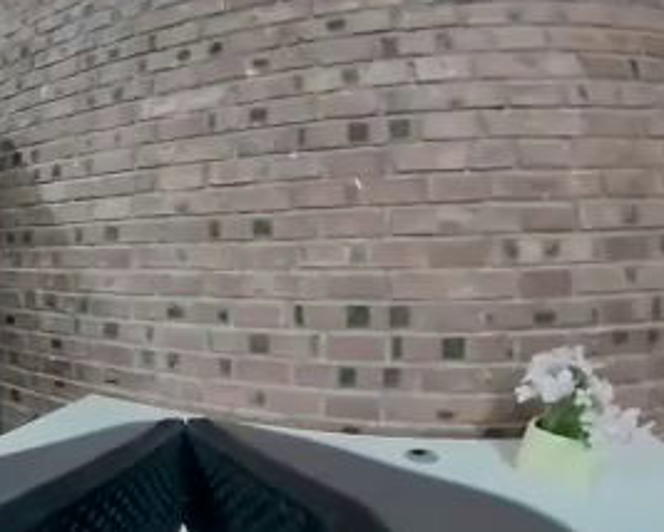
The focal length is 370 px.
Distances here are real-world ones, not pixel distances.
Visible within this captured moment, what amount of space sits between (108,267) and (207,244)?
0.264 meters

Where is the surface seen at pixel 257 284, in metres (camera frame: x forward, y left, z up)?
(0.753, 0.147, -0.039)

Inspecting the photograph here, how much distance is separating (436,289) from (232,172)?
1.515 ft

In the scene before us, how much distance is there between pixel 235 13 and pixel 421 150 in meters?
0.512

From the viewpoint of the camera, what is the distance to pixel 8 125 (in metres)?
0.766

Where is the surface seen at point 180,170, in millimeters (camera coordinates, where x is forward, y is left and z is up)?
(751, 321, 212)

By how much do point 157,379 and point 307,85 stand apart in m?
0.722

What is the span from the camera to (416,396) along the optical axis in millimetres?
745

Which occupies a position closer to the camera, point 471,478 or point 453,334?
point 471,478

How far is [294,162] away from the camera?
0.742 metres

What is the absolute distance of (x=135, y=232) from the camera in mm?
760

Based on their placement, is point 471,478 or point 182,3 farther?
point 182,3

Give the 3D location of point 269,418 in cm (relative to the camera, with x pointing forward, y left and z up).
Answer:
(75.8, 11.4, -32.0)

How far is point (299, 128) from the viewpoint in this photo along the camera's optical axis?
0.740 metres

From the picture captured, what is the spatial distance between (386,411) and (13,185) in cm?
111.1

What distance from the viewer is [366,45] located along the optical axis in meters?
0.728

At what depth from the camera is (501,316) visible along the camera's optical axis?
2.411 feet

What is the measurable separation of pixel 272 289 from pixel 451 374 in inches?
14.99

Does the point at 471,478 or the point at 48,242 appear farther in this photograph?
the point at 48,242

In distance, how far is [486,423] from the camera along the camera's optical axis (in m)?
0.740

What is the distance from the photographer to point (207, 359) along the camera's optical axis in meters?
0.760
